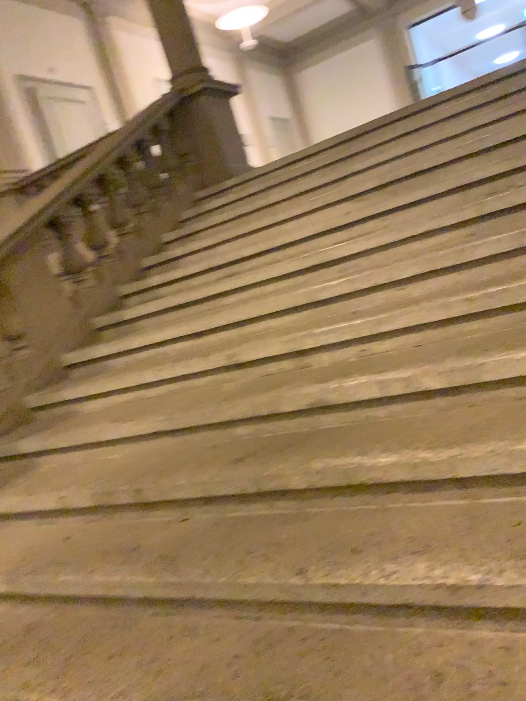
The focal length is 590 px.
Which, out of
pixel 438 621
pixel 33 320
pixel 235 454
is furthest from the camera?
pixel 33 320

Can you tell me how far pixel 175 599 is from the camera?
5.98ft

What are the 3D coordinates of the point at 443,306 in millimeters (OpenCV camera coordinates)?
(689, -137, 2213)

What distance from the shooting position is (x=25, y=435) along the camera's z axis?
302cm

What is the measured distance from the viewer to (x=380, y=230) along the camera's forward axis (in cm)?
290

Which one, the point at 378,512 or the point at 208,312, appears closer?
the point at 378,512

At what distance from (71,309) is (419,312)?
2.25m

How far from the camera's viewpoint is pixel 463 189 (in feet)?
9.56

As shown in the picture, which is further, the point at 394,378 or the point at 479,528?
the point at 394,378

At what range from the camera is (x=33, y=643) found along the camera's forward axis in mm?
1851

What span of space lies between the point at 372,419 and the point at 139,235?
9.59 feet

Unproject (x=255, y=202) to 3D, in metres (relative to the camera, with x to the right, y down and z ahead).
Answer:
(-0.05, -1.01, 4.20)

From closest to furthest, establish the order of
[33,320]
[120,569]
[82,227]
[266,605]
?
[266,605], [120,569], [33,320], [82,227]

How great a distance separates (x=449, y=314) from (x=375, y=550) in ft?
3.34

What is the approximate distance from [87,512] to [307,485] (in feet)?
3.10

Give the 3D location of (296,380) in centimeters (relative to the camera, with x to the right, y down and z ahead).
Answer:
(14, 15, 231)

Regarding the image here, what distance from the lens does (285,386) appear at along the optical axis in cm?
232

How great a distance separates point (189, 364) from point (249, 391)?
0.53 m

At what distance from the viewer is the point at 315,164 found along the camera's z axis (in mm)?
4273

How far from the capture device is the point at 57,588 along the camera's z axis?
207 centimetres

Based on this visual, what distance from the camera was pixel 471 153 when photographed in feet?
10.5

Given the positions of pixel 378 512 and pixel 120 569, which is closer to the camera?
pixel 378 512

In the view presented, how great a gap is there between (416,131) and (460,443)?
9.06 feet
